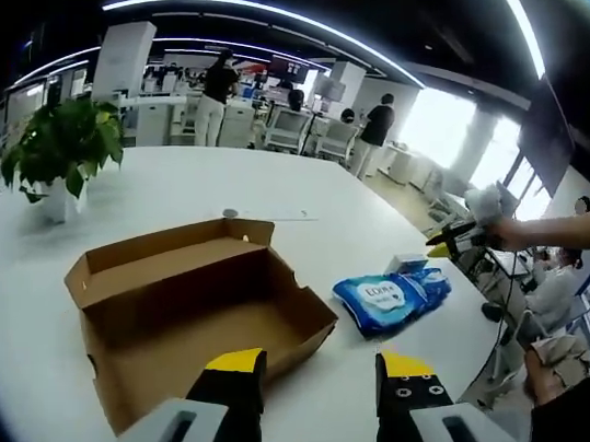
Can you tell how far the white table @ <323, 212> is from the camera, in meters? Roughly 0.695 m from the viewpoint.
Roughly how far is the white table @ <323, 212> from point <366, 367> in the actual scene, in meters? Somewhere around 0.474 m.
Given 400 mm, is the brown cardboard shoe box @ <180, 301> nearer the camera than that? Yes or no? Yes.
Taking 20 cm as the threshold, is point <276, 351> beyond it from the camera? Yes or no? Yes.
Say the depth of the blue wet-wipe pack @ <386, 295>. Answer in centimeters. Close to 39.1 cm.
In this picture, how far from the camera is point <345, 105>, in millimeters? Its depth is about 4878 mm.
